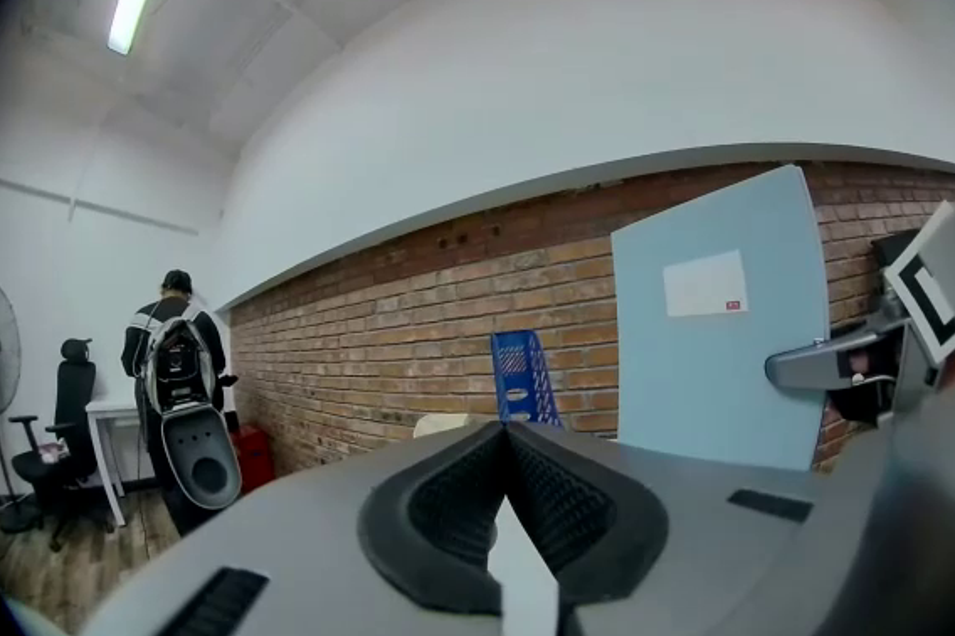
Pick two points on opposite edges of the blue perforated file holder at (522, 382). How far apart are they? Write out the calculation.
True size ≈ 10.9 cm
Edges: (496, 383), (548, 376)
Size in pixels = √((548 − 496)² + (383 − 376)²) = 52 px
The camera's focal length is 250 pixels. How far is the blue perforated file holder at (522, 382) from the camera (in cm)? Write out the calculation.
Distance = focal length × true size ÷ size in pixels = 250 × 10.9 ÷ 52 = 52.4 cm
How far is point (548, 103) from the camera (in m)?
0.601
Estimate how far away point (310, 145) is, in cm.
100.9
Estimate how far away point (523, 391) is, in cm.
52.0
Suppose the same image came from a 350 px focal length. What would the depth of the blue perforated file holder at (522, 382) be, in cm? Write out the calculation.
Distance = focal length × true size ÷ size in pixels = 350 × 10.9 ÷ 52 = 73.4 cm
